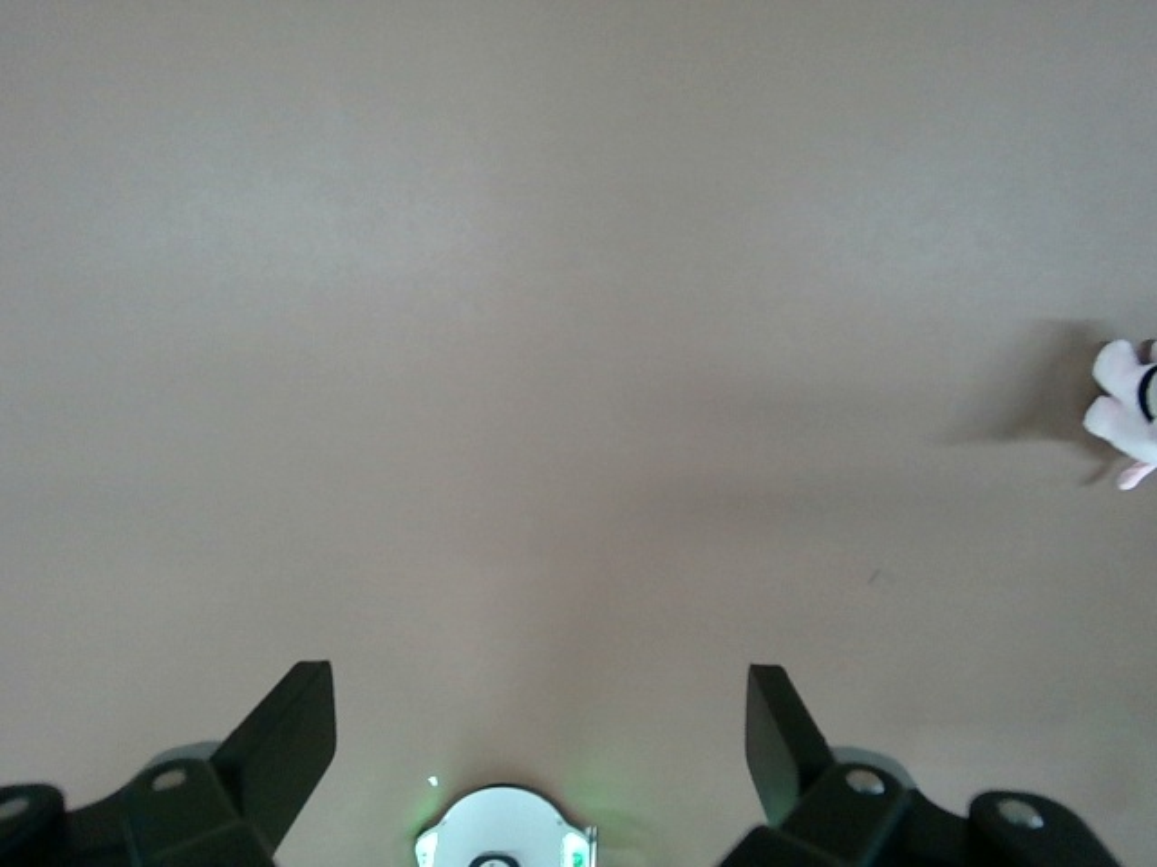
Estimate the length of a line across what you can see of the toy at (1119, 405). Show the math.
Actual span ≈ 15.0 cm
Endpoints: (1119, 340), (1119, 488)
Apparent span = 488 − 340 = 148 px
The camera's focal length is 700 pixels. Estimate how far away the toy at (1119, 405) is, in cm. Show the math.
Depth = focal length × actual span ÷ apparent span = 700 × 15.0 ÷ 148 = 70.9 cm
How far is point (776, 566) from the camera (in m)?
0.719
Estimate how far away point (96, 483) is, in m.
0.678
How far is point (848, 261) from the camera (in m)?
0.659
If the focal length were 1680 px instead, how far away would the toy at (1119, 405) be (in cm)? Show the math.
Depth = focal length × actual span ÷ apparent span = 1680 × 15.0 ÷ 148 = 170.3 cm
